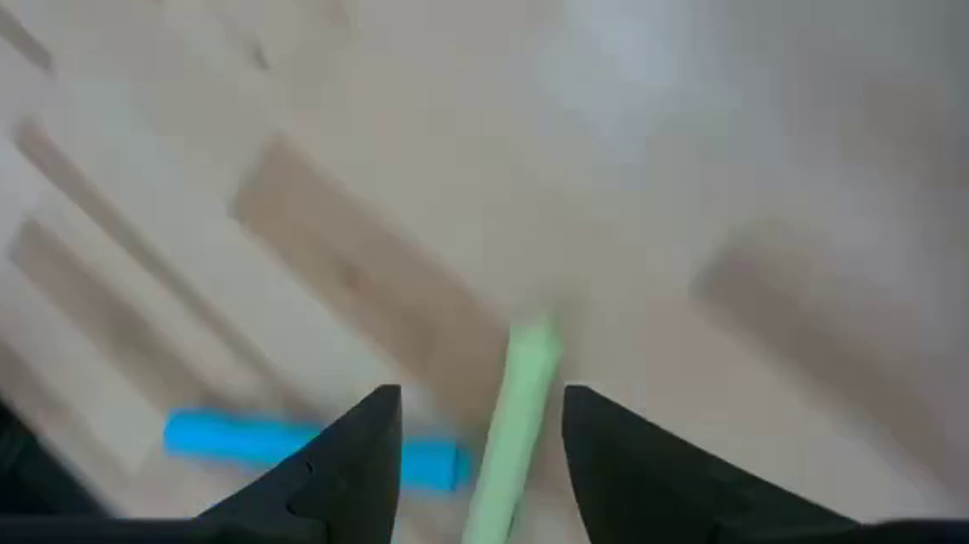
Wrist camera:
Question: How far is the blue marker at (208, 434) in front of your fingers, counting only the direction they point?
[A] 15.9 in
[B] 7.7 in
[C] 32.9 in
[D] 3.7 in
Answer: D

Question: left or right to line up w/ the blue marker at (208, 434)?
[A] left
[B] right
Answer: A

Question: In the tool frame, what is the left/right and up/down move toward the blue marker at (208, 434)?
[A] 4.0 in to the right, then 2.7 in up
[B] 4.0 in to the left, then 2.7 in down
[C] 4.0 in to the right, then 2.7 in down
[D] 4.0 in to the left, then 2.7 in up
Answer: B

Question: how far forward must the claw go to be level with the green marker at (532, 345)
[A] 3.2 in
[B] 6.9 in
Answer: A

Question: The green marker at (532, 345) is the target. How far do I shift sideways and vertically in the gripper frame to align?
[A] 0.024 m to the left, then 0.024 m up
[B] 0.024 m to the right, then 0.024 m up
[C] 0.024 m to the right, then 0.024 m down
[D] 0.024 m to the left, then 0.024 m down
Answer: C

